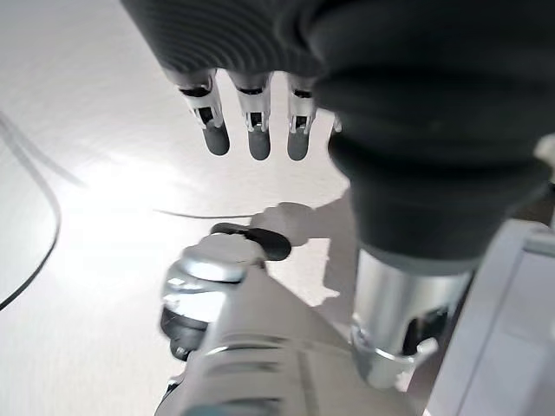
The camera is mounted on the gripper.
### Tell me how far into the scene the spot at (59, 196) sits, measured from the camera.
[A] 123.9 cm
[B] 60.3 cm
B

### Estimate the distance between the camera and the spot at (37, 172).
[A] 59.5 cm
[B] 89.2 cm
A

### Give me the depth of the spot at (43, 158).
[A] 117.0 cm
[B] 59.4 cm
B

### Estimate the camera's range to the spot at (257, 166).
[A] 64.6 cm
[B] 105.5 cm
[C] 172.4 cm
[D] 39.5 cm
A

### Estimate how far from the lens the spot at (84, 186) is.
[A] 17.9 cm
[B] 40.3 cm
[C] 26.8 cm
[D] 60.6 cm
D

